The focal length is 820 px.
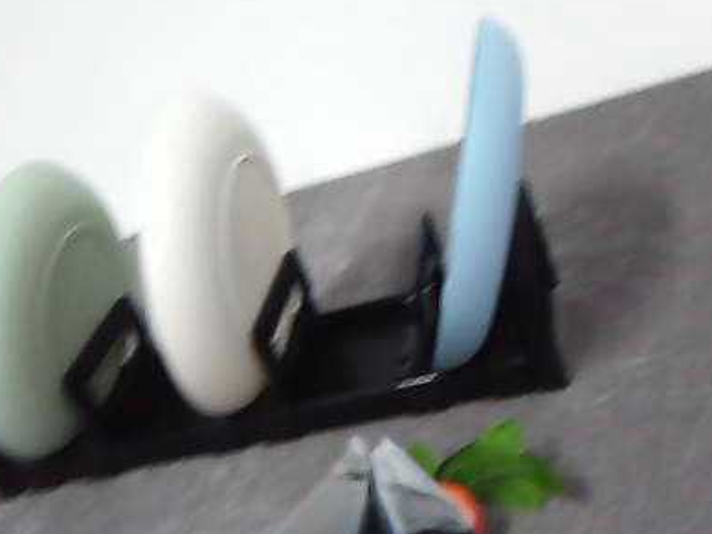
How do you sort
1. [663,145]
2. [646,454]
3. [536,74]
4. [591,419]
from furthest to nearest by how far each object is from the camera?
[536,74] → [663,145] → [591,419] → [646,454]

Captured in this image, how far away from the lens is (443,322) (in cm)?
42.3

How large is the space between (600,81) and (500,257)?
440 mm

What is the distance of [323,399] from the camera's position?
1.655ft

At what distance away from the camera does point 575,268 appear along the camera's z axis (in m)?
0.55

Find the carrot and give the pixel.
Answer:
(467, 503)

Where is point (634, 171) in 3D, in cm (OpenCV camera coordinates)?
(21.2, -7.3, 63.2)

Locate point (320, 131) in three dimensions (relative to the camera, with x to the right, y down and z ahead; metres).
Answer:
(-0.037, -0.139, 0.858)

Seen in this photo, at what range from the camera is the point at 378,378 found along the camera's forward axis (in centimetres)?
52.1

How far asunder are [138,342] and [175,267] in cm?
20.9

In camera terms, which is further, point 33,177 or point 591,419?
point 33,177

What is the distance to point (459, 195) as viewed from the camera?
0.39m

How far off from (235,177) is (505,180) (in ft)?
0.54

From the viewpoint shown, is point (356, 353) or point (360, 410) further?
point (356, 353)

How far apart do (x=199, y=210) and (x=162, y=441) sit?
0.579 ft

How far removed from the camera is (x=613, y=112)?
73.6 cm

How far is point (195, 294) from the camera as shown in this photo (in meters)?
0.43

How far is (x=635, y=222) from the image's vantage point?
570 mm
